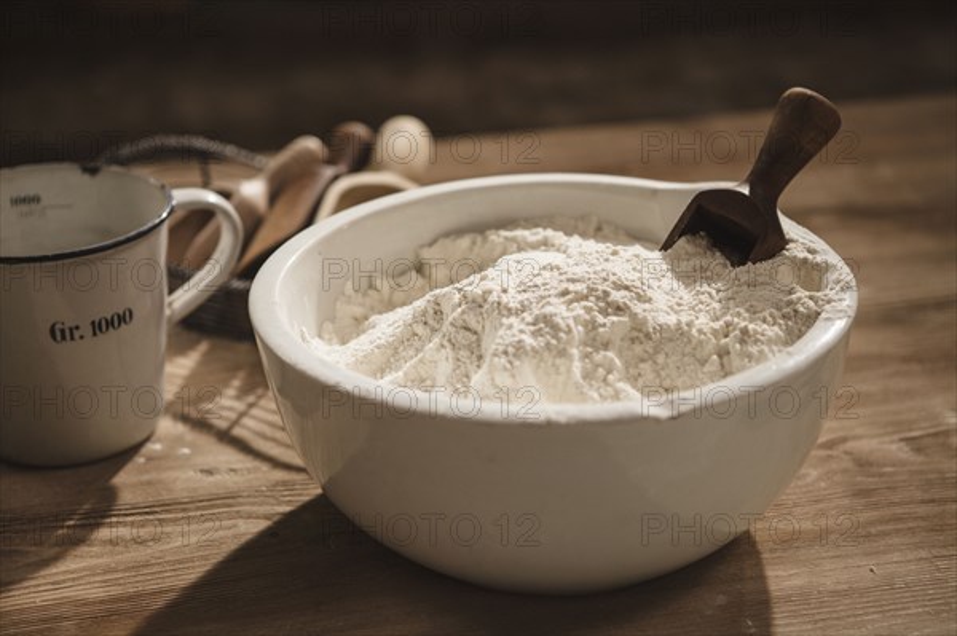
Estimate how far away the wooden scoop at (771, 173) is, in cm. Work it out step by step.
Opposite edges: (805, 88), (663, 251)
Physical span across the view ≈ 12.9 cm
Span in pixels = √((805 − 663)² + (251 − 88)²) = 216 px
Focal length ≈ 980 px
Distance = focal length × physical span / span in pixels = 980 × 12.9 / 216 = 58.5 cm
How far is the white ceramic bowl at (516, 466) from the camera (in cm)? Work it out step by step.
Opposite edges: (249, 318), (855, 318)
Physical span across the view ≈ 28.4 cm
Span in pixels = 855 − 249 = 606 px
Distance = focal length × physical span / span in pixels = 980 × 28.4 / 606 = 45.9 cm
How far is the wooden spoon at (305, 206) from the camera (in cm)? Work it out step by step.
Opposite edges: (368, 127), (237, 277)
Physical span across the view ≈ 18.1 cm
Span in pixels = √((368 − 237)² + (277 − 127)²) = 199 px
Distance = focal length × physical span / span in pixels = 980 × 18.1 / 199 = 89.1 cm
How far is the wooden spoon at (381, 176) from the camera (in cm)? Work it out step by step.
Opposite edges: (410, 115), (317, 222)
Physical span across the view ≈ 14.3 cm
Span in pixels = √((410 − 317)² + (222 − 115)²) = 142 px
Distance = focal length × physical span / span in pixels = 980 × 14.3 / 142 = 98.7 cm
